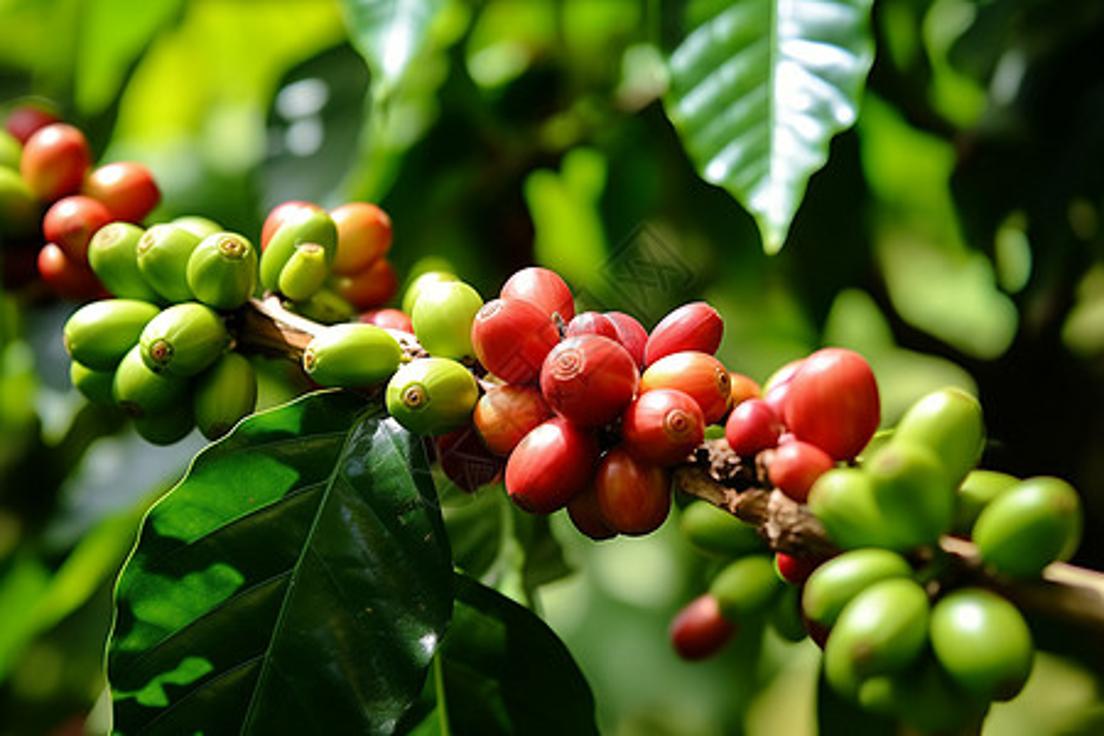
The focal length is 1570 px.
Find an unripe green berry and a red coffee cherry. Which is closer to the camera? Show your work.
Unripe green berry: at (352, 356), depth: about 22.6 cm
Red coffee cherry: at (835, 403), depth: about 20.1 cm
Comparison: 20.1 < 22.6
Answer: red coffee cherry
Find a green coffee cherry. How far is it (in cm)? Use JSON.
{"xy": [877, 634], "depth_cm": 18.2}
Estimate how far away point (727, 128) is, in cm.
27.8
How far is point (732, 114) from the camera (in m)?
0.280
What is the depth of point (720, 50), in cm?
28.7
